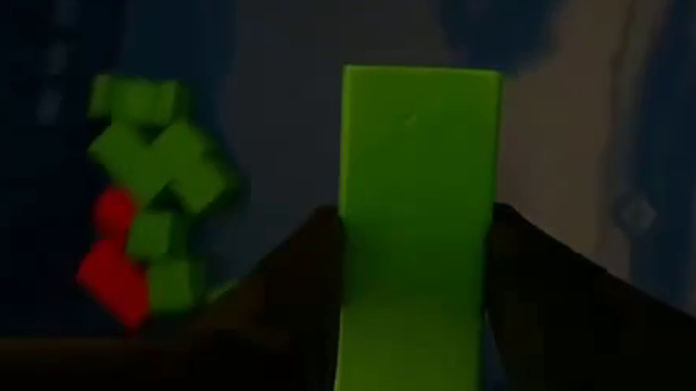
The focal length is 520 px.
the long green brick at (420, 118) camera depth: 9.4 centimetres
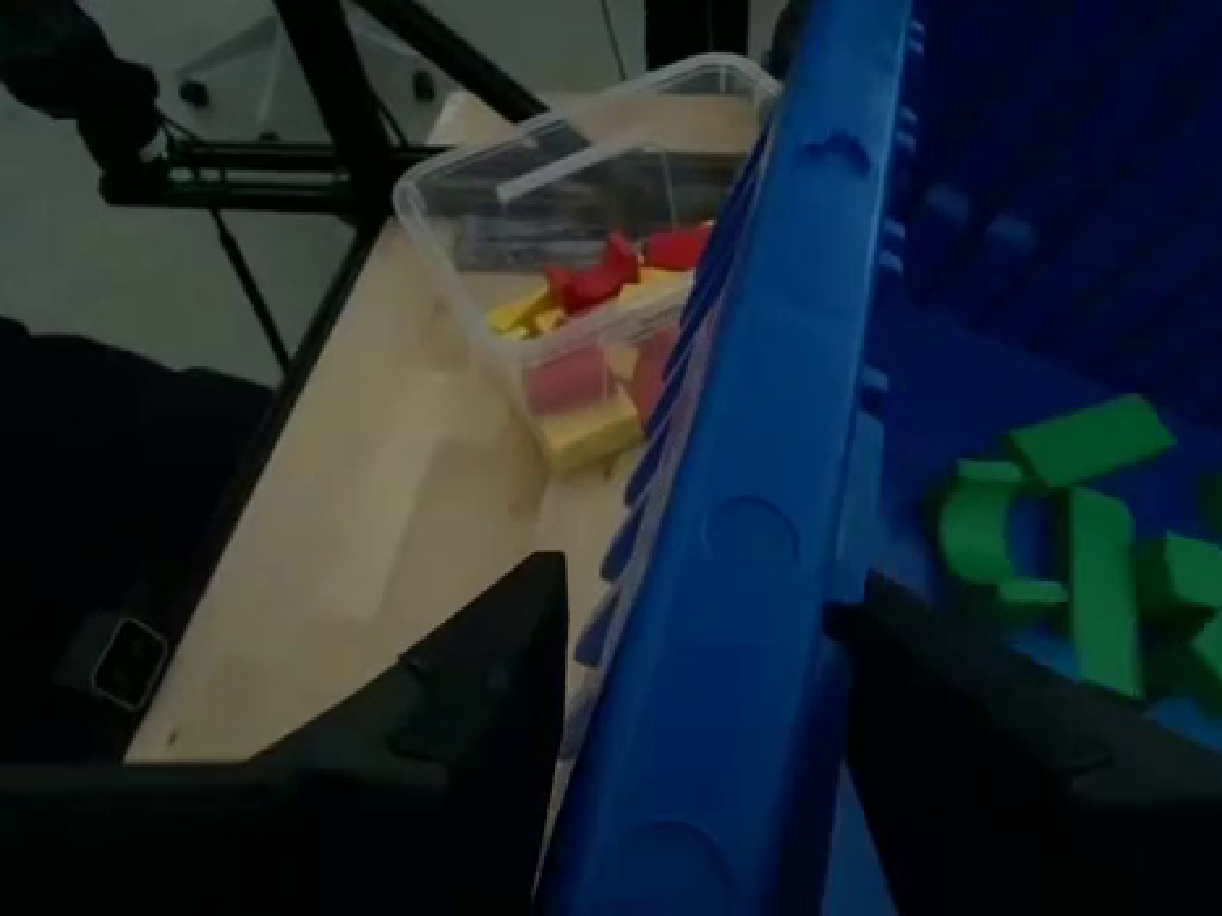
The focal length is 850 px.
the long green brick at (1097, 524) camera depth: 21.6 centimetres
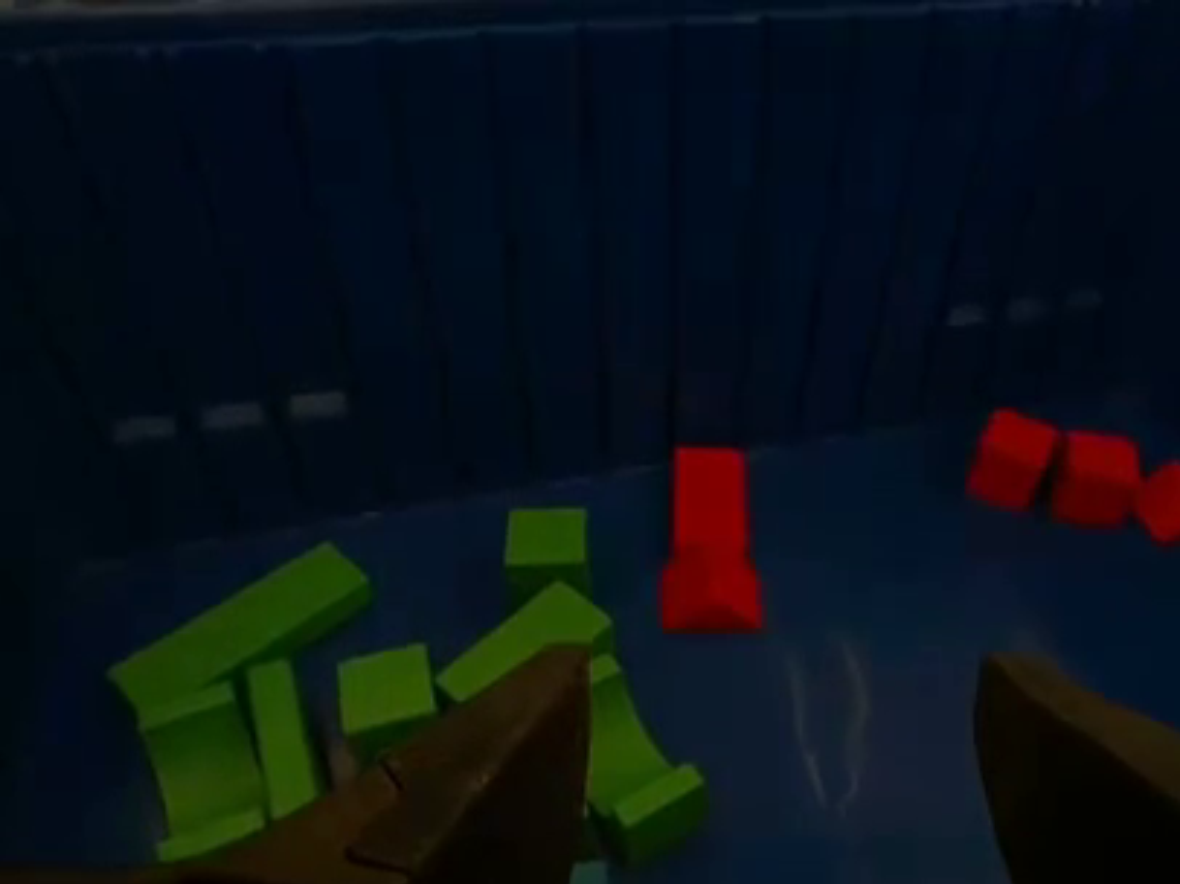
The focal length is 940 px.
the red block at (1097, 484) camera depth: 40.7 centimetres
